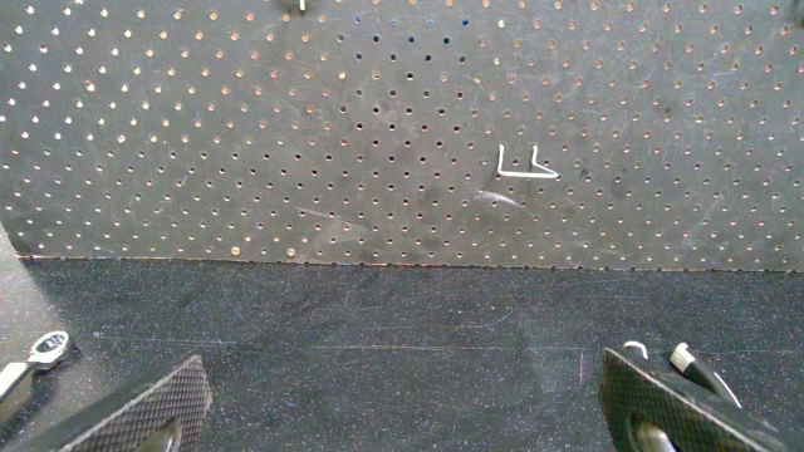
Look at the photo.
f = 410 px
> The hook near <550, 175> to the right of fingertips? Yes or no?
Yes.
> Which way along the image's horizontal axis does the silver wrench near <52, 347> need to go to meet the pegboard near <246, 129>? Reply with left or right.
right
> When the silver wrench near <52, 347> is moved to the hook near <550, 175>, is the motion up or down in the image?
up
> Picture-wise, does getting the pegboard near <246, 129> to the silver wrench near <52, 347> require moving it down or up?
down
